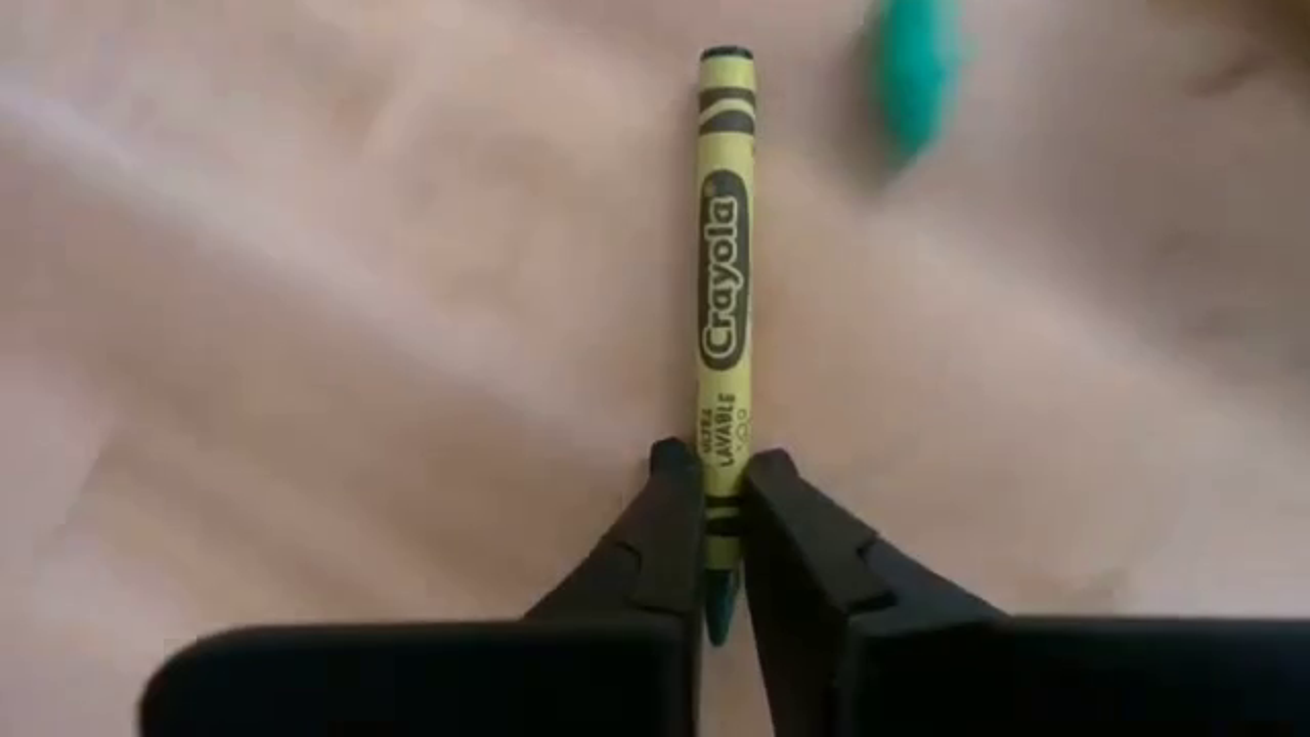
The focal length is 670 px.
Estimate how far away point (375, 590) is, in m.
0.108
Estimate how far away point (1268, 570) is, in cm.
9.7
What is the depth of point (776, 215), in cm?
9.6
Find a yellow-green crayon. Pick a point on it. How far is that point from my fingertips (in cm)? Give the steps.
Where the fingertips would meet: at (732, 481), depth ~ 10.9 cm
Yellow-green crayon: at (721, 308), depth ~ 9.4 cm
Forward = object depth - fingertip depth = 9.4 - 10.9 = -1.5 cm
Right of the fingertips ~ -0.3 cm
Down from the fingertips ~ -2.7 cm
Distance = sqrt(forward**2 + right**2 + down**2) = sqrt((-1.5)**2 + (-0.3)**2 + (-2.7)**2) = 3.1 cm
